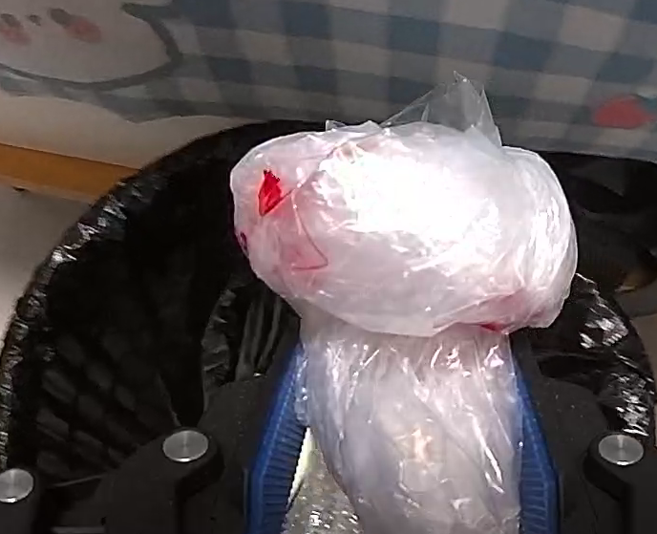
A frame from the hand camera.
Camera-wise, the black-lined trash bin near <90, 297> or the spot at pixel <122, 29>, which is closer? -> The spot at pixel <122, 29>.
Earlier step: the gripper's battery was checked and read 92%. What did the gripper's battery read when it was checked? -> 92%
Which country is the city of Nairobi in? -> Nairobi is in Kenya.
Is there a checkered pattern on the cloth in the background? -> Yes, there is.
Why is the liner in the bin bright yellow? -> The liner in the bin is actually black, not yellow.
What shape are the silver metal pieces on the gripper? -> They are round, like small discs.
